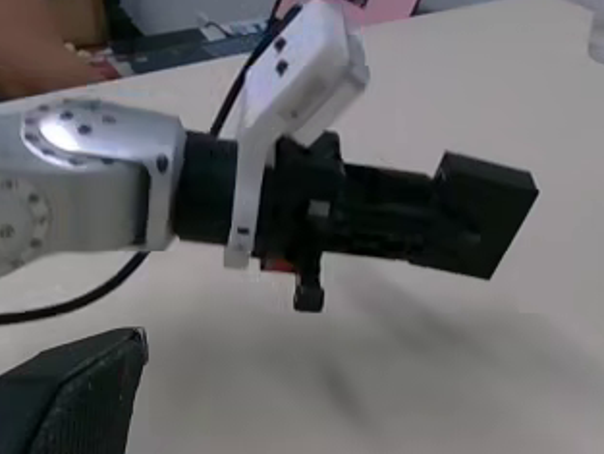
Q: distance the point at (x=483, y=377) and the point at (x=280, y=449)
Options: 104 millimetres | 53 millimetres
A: 104 millimetres
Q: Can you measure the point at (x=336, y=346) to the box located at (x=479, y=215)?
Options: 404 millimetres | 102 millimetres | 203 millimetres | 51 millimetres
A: 102 millimetres
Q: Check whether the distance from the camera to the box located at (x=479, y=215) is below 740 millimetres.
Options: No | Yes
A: Yes
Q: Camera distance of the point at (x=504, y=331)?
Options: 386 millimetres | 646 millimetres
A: 386 millimetres
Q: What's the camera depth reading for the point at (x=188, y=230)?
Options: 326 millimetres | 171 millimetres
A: 326 millimetres
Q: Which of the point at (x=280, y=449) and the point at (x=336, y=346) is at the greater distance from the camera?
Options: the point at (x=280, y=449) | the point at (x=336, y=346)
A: the point at (x=336, y=346)
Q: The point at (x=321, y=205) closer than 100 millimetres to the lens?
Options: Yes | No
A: No
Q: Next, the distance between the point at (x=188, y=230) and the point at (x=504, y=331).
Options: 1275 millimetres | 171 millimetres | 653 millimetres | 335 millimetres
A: 171 millimetres
